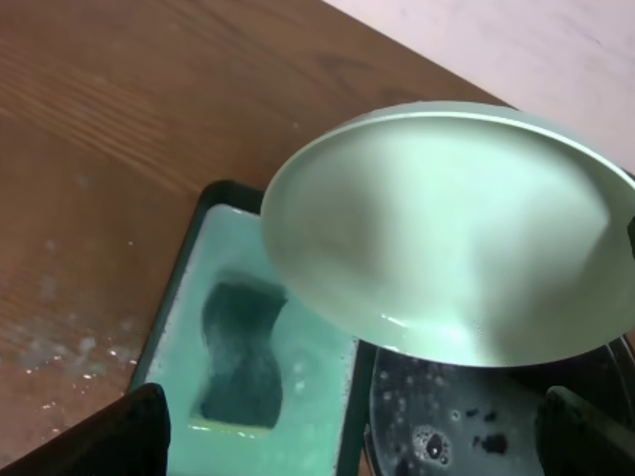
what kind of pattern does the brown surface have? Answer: wood grain
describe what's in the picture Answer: A pale green bowl or plate is tilted above a dark, wet round dish, next to a green tray holding a sponge, all on a brown wooden surface.
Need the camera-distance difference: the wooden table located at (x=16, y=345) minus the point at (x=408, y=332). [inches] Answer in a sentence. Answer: Measured from the camera, the wooden table located at (x=16, y=345) sits behind the point at (x=408, y=332) by 4 inches.
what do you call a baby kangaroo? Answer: a joey
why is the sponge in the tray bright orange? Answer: The sponge isn't orange, it's dark green.
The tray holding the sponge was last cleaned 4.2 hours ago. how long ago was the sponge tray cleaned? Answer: 4.2 hours ago
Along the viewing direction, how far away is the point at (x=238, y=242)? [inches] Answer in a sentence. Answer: The point at (x=238, y=242) sits 18 inches from the camera.
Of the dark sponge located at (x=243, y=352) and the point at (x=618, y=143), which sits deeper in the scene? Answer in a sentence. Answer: Ranking the dark sponge located at (x=243, y=352) and the point at (x=618, y=143) by depth, the farther comes out as the point at (x=618, y=143).
